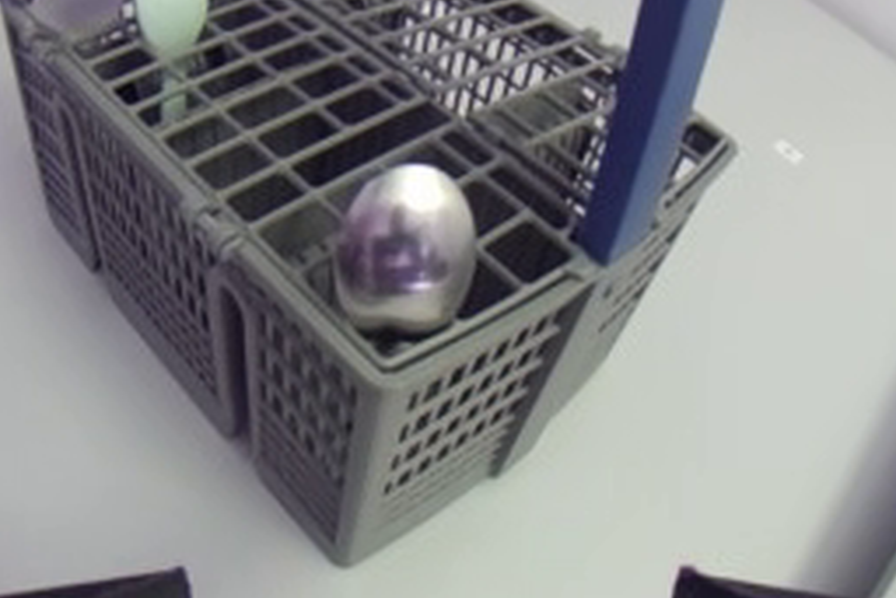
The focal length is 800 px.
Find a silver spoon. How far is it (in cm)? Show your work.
Position in the image: (407, 243)
Endpoints: (406, 166), (406, 333)
Size in pixels = 333 - 166 = 167 px
Real size ≈ 3.4 cm
Distance = focal length × real size / size in pixels = 800 × 3.4 / 167 = 16.3 cm
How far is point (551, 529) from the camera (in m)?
0.279
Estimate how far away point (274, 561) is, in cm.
25.5
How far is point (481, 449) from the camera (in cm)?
24.8
